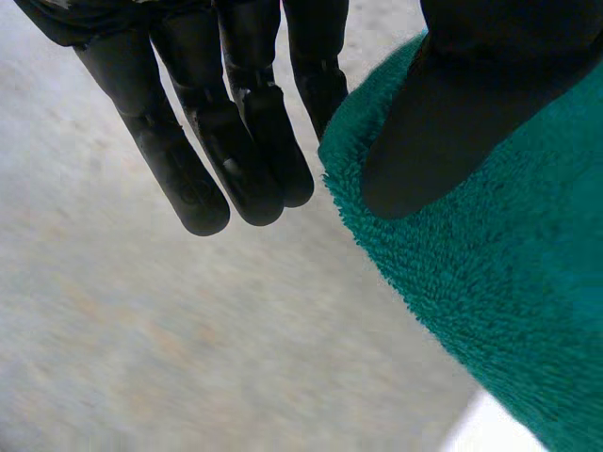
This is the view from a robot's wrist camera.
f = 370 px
The spot at (72, 363) has a depth from the camera of fifty-nine centimetres.
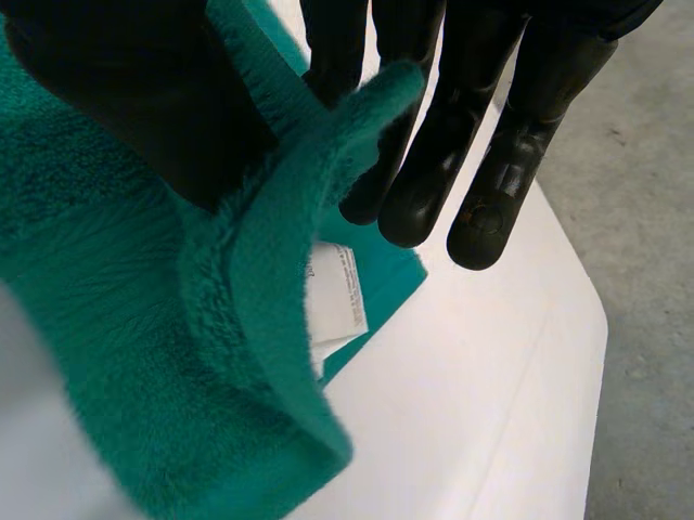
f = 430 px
The spot at (522, 418) has a depth from the camera of thirty-seven centimetres.
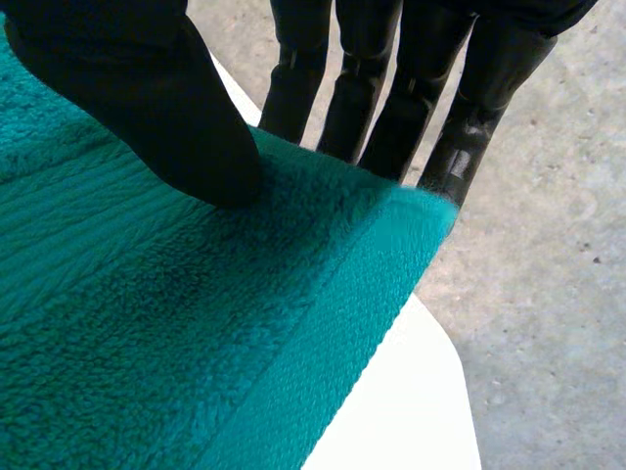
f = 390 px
The spot at (550, 251) has a depth from the camera of forty-nine centimetres.
